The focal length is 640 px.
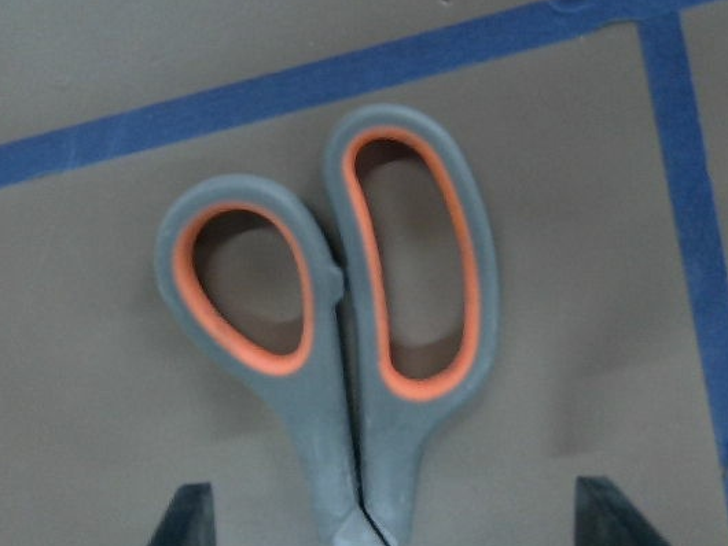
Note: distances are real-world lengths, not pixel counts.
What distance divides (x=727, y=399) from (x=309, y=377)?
0.102 meters

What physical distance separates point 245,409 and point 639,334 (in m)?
0.099

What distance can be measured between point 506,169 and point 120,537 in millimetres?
137

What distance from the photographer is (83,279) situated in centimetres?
15.6

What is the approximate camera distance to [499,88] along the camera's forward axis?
149mm

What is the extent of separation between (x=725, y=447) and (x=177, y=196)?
0.148 metres

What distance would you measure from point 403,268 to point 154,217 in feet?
0.203

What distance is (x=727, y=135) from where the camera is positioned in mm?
150

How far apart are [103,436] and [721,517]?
0.520 feet

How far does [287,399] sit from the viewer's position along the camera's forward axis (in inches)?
5.95

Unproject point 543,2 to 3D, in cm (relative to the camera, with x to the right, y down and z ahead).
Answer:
(4.1, -6.2, 14.6)

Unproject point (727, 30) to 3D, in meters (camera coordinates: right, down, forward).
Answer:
(0.082, -0.055, 0.146)

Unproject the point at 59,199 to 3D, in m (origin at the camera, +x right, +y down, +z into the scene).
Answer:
(-0.074, -0.018, 0.153)

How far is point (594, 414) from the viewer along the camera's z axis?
16.0 cm

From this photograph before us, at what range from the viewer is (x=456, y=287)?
155mm

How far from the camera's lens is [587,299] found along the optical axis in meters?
0.155

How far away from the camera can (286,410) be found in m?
0.152

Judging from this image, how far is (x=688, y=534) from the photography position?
164 mm
